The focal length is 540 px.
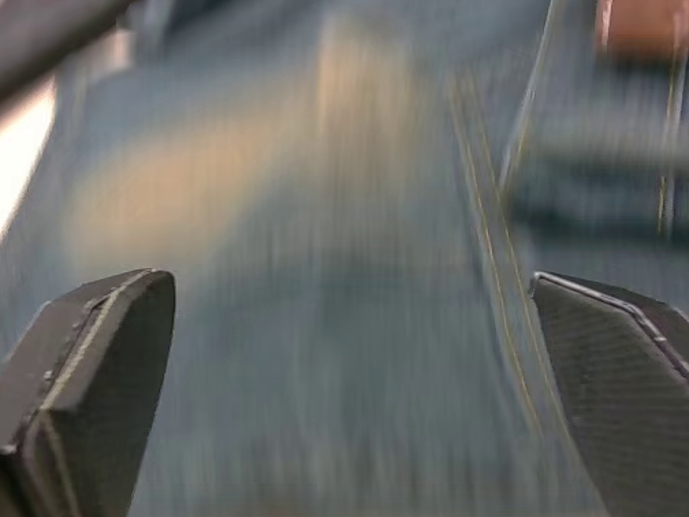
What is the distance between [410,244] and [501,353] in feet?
0.173

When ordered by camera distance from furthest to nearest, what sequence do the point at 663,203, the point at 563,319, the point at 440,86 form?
the point at 440,86, the point at 663,203, the point at 563,319

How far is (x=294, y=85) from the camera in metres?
0.257

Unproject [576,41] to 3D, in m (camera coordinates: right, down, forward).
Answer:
(0.083, -0.077, 0.200)

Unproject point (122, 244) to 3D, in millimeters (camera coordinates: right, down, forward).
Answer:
(-108, -7, 258)

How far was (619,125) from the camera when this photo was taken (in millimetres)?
172

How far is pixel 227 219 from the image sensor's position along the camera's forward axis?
0.234 meters

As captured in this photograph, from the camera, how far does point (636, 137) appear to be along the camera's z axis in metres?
0.167

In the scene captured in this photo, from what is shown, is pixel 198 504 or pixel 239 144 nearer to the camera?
pixel 198 504

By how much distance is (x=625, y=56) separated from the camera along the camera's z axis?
18.5 centimetres

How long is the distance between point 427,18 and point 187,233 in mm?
143

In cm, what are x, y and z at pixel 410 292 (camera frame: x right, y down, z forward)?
(2.1, 1.1, 17.8)

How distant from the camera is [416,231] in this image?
19.2 centimetres

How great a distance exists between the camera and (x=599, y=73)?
0.187 metres

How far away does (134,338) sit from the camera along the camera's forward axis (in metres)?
0.075

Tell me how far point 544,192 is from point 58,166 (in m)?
0.258

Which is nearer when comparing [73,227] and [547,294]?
[547,294]

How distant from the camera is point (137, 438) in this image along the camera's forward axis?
0.074m

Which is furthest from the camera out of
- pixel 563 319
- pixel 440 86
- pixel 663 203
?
pixel 440 86

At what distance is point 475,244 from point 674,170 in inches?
2.29

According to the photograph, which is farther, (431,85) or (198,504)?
(431,85)

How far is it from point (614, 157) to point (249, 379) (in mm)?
136

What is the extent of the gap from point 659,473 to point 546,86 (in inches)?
6.22
